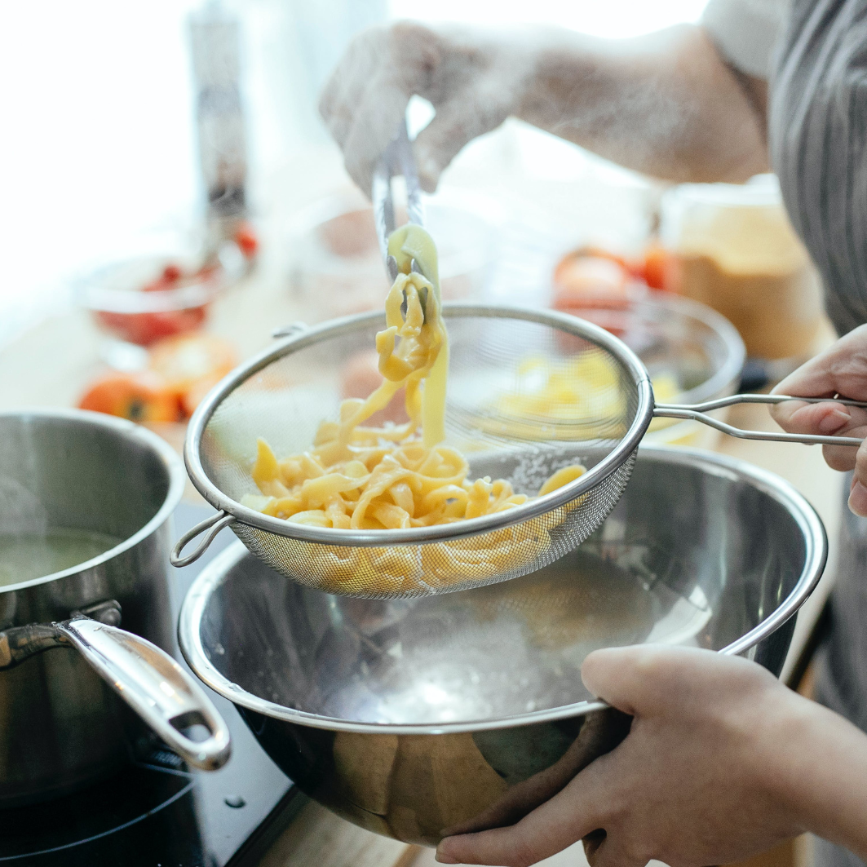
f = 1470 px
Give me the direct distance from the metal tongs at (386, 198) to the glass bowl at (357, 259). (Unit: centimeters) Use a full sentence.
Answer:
Measured in 3D, the distance from the metal tongs at (386, 198) to the glass bowl at (357, 259) is 38.1 centimeters.
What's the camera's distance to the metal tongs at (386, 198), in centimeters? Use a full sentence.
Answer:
The distance from the camera to the metal tongs at (386, 198) is 77.8 centimeters.
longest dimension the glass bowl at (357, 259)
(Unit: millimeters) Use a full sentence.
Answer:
Physically, the glass bowl at (357, 259) is about 162 millimeters in length.
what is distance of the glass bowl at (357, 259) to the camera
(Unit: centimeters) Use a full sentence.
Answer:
The distance between the lens and the glass bowl at (357, 259) is 115.7 centimeters.
